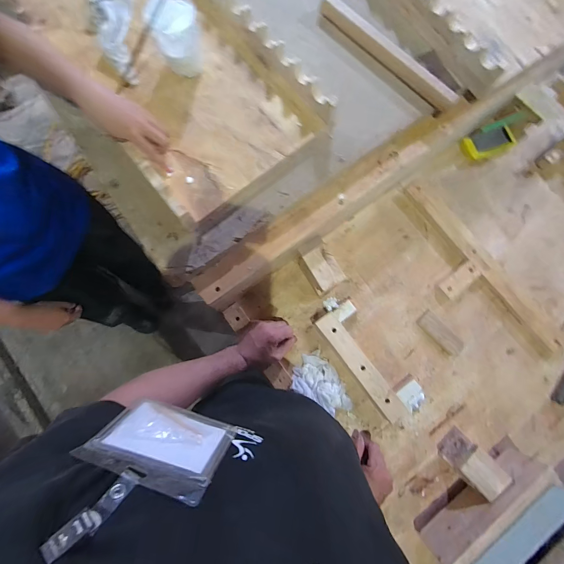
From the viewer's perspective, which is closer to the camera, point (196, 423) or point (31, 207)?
point (196, 423)

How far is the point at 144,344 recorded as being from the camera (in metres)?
1.545

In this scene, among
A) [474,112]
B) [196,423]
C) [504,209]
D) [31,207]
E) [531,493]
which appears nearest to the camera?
[196,423]

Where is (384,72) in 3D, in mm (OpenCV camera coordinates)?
(214, -438, 632)

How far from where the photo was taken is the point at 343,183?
608 mm

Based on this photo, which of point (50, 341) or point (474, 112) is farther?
point (50, 341)

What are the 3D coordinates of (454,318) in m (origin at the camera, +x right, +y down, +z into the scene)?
(0.390, 0.084, 0.686)

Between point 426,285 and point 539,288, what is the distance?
0.264 metres

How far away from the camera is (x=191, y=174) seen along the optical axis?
0.560m

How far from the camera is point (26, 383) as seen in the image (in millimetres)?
1412

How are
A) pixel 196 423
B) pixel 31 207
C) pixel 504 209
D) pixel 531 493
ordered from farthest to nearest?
1. pixel 504 209
2. pixel 31 207
3. pixel 531 493
4. pixel 196 423

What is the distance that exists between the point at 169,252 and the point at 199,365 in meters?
0.211

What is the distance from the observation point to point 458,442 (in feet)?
2.006

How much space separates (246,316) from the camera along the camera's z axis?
66.9 cm

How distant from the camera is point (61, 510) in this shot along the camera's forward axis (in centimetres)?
17.8

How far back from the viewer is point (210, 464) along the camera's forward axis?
0.233 m

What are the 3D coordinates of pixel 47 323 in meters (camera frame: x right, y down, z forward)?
(-0.548, 0.097, 0.709)

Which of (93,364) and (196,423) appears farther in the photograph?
(93,364)

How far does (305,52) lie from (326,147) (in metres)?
0.229

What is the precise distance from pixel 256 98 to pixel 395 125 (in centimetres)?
28.5

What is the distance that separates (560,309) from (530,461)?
35.7 centimetres

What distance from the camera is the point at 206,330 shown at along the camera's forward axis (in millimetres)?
1467

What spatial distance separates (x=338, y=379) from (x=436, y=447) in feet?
0.811
